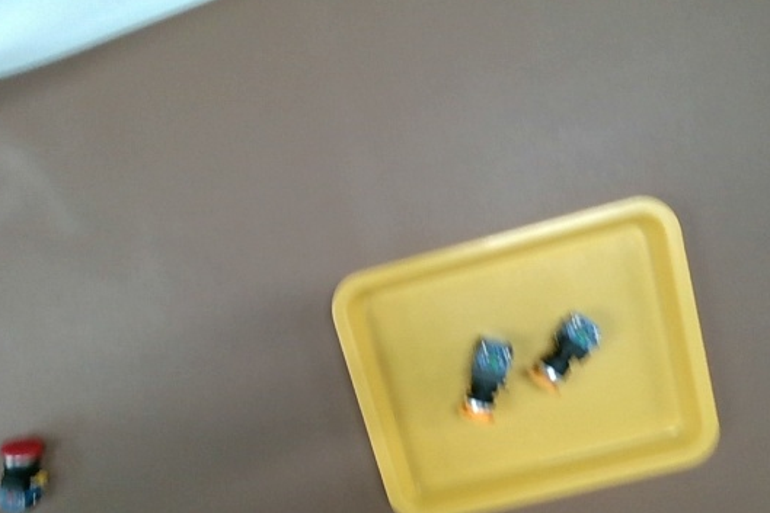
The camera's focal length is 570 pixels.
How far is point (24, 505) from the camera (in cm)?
60.3
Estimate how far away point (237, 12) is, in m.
0.529
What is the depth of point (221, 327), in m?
0.586
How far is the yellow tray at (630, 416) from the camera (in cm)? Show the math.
True size ≈ 33.4 cm
Opposite edges: (361, 407), (698, 323)
Size in the image = √((698 − 361)² + (407 − 323)²) = 347 px
Distance = focal length × true size ÷ size in the image = 570 × 33.4 ÷ 347 = 54.9 cm
